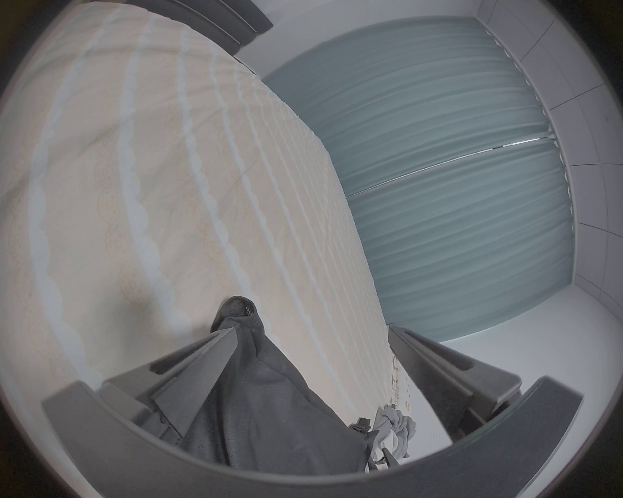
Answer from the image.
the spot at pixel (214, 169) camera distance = 0.172 m
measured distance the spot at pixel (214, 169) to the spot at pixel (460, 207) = 1.587 m
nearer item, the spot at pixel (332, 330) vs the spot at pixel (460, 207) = The spot at pixel (332, 330)
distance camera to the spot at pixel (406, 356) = 0.072 m
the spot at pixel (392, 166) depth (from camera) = 1.171 m
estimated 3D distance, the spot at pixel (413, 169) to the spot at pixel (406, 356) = 1.456 m
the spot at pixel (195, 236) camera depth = 0.136 m
